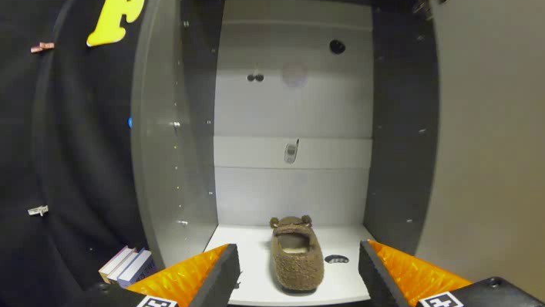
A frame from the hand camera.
<question>dist the fuzzy brown shoe at pixel (x=295, y=258) to pixel (x=305, y=99)? Report lengths in centimeters. No need to be exact.</question>
<answer>35 centimetres</answer>
<question>Which of these two is further from the camera: the shoe cabinet at pixel (x=295, y=107), the fuzzy brown shoe at pixel (x=295, y=258)?</question>
<answer>the shoe cabinet</answer>
<question>Estimate the camera's range to pixel (x=154, y=56). Report lengths in centimeters. No need to be exact.</question>
<answer>24 centimetres</answer>
<question>Which is at less depth: pixel (x=406, y=144) or pixel (x=240, y=51)?</question>
<answer>pixel (x=406, y=144)</answer>
<question>distance camera pixel (x=253, y=244)
Report lengths in centimeters. No need to be exact.</question>
<answer>45 centimetres</answer>
